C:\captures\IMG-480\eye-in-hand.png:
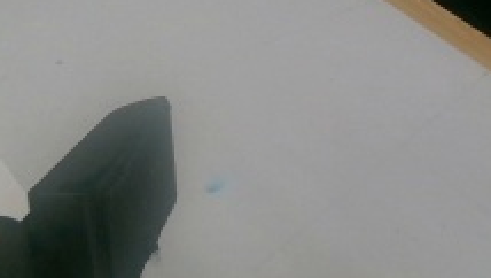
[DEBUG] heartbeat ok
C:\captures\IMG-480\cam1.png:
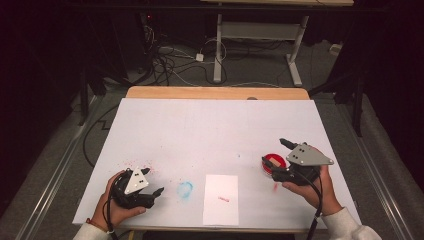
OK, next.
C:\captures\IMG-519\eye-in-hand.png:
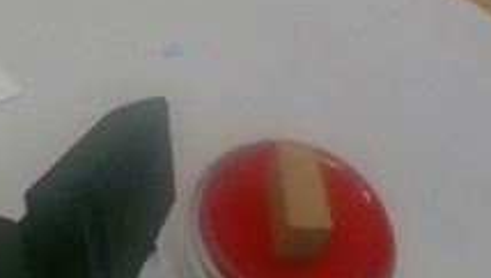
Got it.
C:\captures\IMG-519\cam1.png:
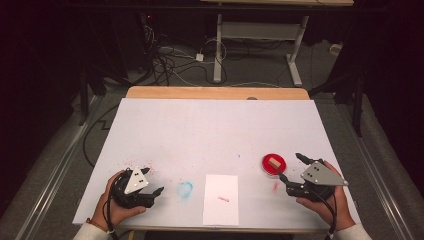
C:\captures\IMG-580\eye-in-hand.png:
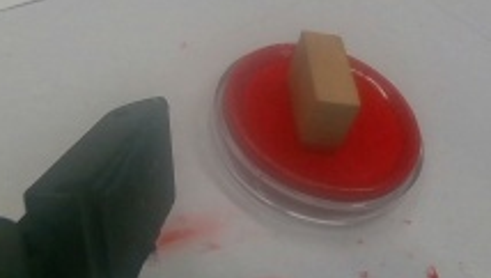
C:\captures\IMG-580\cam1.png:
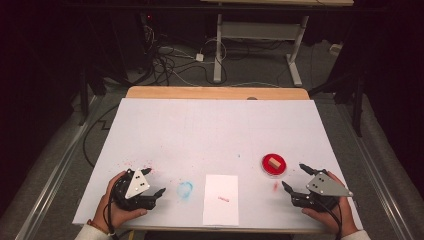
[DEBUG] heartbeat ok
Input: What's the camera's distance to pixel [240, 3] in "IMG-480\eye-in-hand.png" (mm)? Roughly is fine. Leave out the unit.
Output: 377
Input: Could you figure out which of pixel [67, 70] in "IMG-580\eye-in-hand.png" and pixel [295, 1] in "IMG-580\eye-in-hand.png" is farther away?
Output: pixel [295, 1] in "IMG-580\eye-in-hand.png"
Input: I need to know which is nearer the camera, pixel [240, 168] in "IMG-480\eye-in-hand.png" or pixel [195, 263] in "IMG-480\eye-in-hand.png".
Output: pixel [195, 263] in "IMG-480\eye-in-hand.png"
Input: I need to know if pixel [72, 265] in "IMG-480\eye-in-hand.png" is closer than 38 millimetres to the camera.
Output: No
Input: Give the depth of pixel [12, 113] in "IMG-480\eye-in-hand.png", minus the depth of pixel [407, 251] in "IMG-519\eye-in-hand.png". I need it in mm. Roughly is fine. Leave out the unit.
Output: 53
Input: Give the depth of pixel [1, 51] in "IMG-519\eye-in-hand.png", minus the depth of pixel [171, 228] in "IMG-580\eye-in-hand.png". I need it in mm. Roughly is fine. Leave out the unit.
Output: 73
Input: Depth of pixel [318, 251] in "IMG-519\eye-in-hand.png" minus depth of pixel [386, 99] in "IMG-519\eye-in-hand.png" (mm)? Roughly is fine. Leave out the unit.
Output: -106
